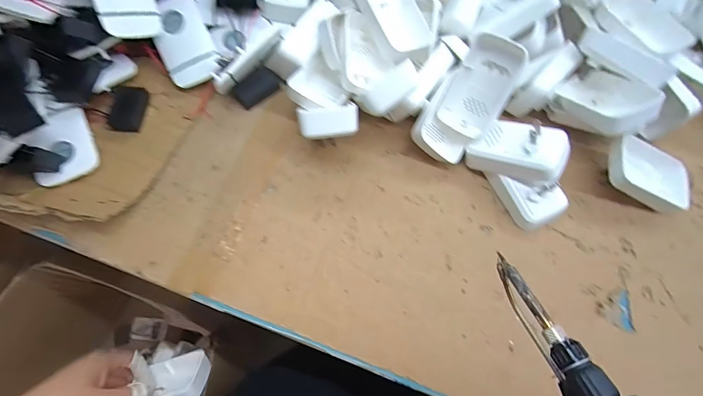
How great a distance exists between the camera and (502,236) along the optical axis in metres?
0.39

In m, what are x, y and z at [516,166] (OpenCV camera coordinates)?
(0.168, -0.032, 0.373)

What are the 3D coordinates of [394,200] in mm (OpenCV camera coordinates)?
(47, 3, 397)

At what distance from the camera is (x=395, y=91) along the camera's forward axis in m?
0.33

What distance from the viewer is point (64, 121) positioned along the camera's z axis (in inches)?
14.77

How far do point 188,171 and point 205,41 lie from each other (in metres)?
0.15

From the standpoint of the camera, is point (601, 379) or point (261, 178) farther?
point (261, 178)

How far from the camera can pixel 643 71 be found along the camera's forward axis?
1.223ft

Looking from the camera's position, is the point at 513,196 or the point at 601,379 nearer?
the point at 601,379

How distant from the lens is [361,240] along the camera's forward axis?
37.9 centimetres

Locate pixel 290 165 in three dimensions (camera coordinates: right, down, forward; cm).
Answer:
(-6.8, -3.6, 40.5)

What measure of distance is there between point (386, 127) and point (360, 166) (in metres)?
0.06

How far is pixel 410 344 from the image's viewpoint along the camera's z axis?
348 mm

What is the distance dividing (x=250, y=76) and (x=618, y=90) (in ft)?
1.32

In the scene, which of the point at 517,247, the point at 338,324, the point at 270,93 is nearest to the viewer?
the point at 338,324

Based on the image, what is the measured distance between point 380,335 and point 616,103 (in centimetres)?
34.4

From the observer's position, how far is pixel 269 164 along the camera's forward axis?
0.41 m

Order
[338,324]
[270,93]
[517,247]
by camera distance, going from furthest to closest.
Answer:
1. [270,93]
2. [517,247]
3. [338,324]

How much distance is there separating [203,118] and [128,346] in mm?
879

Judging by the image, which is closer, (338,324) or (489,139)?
(338,324)

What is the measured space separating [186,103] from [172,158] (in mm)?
69

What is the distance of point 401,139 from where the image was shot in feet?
1.38

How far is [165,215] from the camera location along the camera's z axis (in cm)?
37.6
